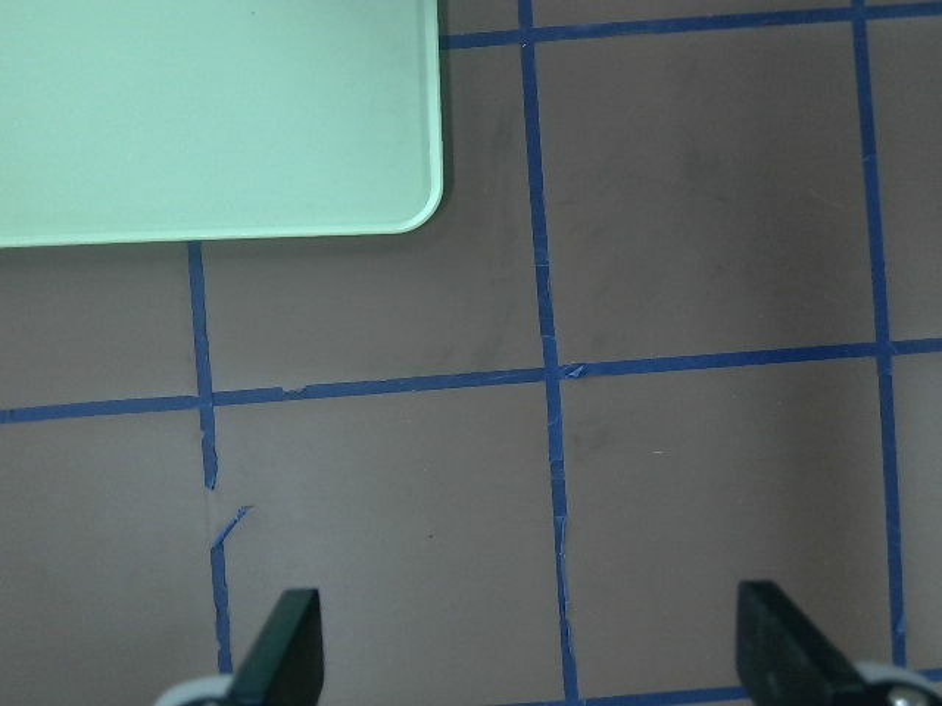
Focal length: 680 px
depth from camera for the light-green tray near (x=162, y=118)
[A] 47.5 centimetres
[B] 31.2 centimetres
-> A
Quick one: lateral offset from the jaws to the light-green tray?
[A] 23.2 centimetres to the left
[B] 23.2 centimetres to the right
-> A
